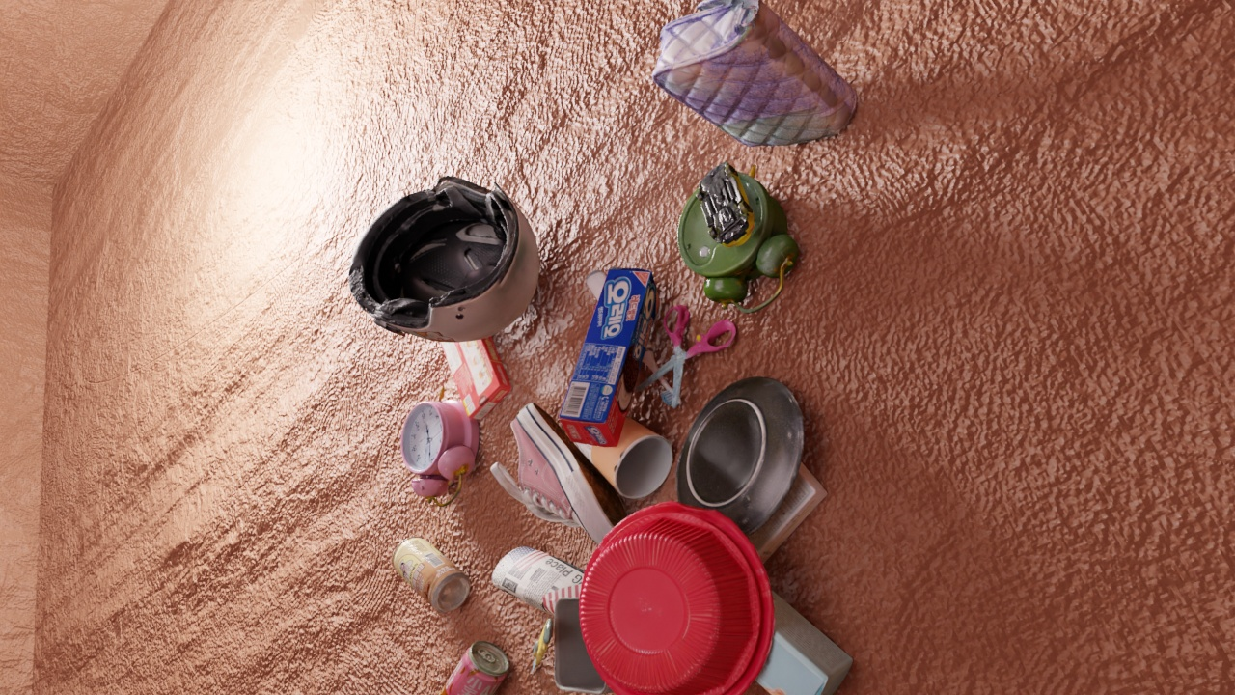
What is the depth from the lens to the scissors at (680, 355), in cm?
98.7
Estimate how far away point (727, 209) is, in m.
0.896
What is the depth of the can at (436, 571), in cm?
119.2
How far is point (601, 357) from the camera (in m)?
0.956
